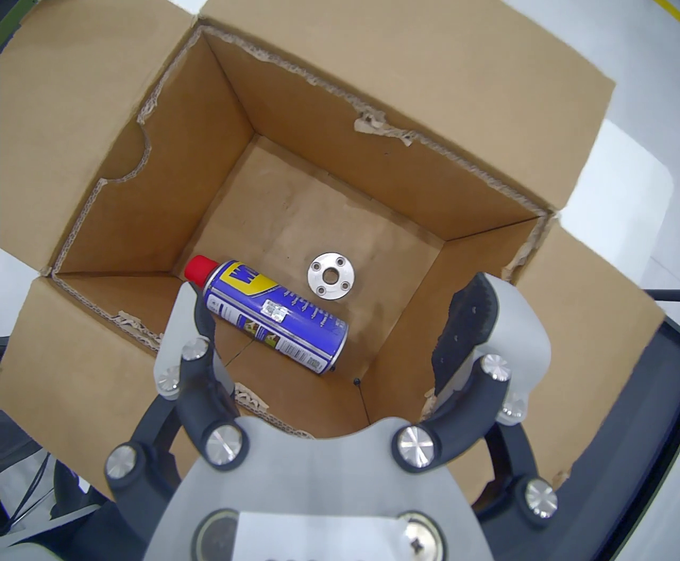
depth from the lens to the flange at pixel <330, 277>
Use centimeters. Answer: 32 cm.
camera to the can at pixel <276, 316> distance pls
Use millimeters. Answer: 263 mm.
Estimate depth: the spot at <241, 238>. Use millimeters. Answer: 328 mm.
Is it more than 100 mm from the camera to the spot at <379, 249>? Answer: Yes.
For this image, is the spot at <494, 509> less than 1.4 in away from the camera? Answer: No.
